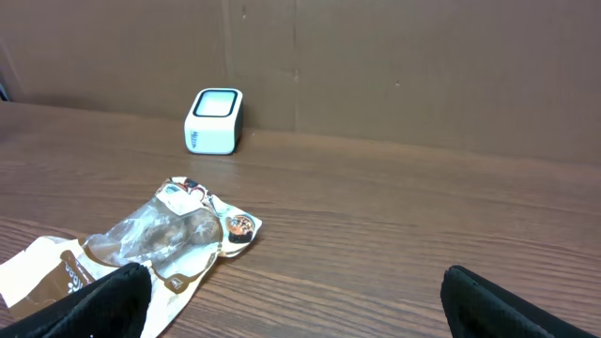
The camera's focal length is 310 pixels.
Input: Could you work out how far sideways the hand must move to line up with the packet? Answer in a sentence.
Output: I'd say 12.1 centimeters to the left.
Input: Depth reading at the packet? Tell me briefly.
Output: Maybe 32.8 centimeters.
